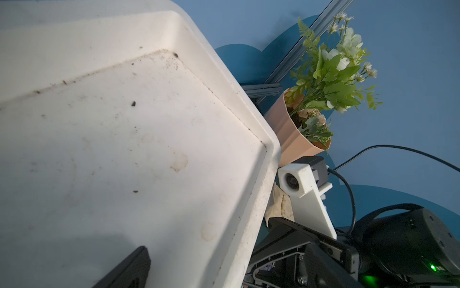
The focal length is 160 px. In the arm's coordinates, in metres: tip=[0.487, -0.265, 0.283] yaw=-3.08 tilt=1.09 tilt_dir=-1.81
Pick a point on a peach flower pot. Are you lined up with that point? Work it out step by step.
Peach flower pot: at (285, 129)
Where the gripper would land if it went straight down: (205, 250)
Offset right in the picture ~ 0.238 m
Offset up in the picture ~ 0.260 m
Picture right, in the arm's axes = (cos(yaw), sin(yaw)) = (cos(-3.08), sin(-3.08)) = (-0.998, -0.062)
Picture up, in the arm's axes = (-sin(yaw), cos(yaw)) = (0.062, -0.998)
Move = offset right * picture right + offset up * picture up = 0.238 * (-0.998, -0.062) + 0.260 * (0.062, -0.998) = (-0.221, -0.274) m
New position = tip + move = (0.487, -0.265) + (-0.221, -0.274) = (0.266, -0.539) m
Distance to move = sqrt((-0.221)**2 + (-0.274)**2) = 0.352 m
Lined up (within 0.02 m)? 0.352 >= 0.02, so no
